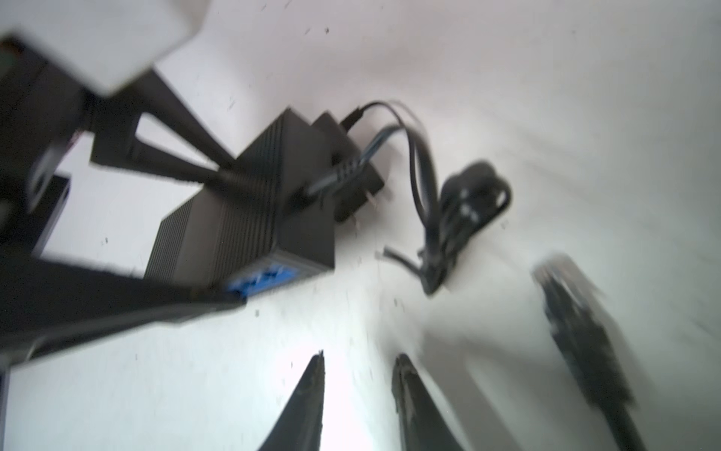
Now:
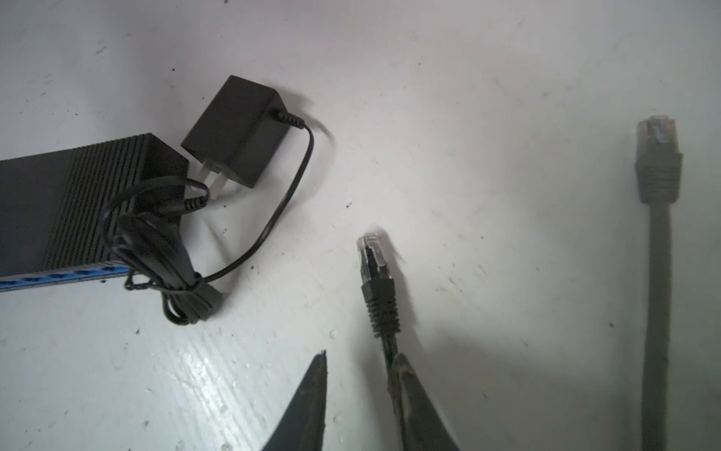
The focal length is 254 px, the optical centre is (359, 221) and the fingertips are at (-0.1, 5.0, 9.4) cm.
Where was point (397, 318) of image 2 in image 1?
[627, 385]
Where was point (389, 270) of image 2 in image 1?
[593, 313]
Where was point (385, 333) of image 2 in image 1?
[608, 404]
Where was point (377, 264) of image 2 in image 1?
[574, 303]
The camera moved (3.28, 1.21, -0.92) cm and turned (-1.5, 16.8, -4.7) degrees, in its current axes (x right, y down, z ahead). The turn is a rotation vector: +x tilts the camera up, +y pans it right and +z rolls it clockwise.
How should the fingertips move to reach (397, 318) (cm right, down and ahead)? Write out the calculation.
In image 1: (627, 385)
Lens distortion: small
Without the rotation = (627, 385) rotated by (1.5, -16.8, 4.7) degrees = (492, 358)
Parallax in x = 492 - 397 = 95 px
Pixels from centre = 492 - 359 = 133 px
Depth = (focal length · move right - pixels from centre · move ahead) / parallax = (254 · 3.28 - 133 · (-0.92)) / 95 = (833.12 - (-122.36)) / 95 = 955.48 / 95 = 10.1 cm
Right of the camera ≈ 1.5 cm
Down from the camera ≈ 3.6 cm
From the fingertips = (right, down, depth) - fingertips = (1.5, 3.6, 10.1) - (-0.1, 5.0, 9.4) = (1.6, -1.4, 0.7) cm
Between the fingers? maybe
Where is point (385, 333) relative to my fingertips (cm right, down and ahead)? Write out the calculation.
In image 1: (608, 404)
Lens distortion: small
Without the rotation = (608, 404) rotated by (1.5, -16.8, 4.7) degrees = (478, 374)
Parallax in x = 478 - 385 = 93 px
Pixels from centre = 478 - 359 = 119 px
Depth = (focal length · move right - pixels from centre · move ahead) / parallax = (254 · 3.28 - 119 · (-0.92)) / 93 = (833.12 - (-109.48)) / 93 = 942.6 / 93 = 10.1 cm
Right of the camera ≈ 1.0 cm
Down from the camera ≈ 4.2 cm
From the fingertips = (right, down, depth) - fingertips = (1.0, 4.2, 10.1) - (-0.1, 5.0, 9.4) = (1.1, -0.8, 0.7) cm
Between the fingers? maybe
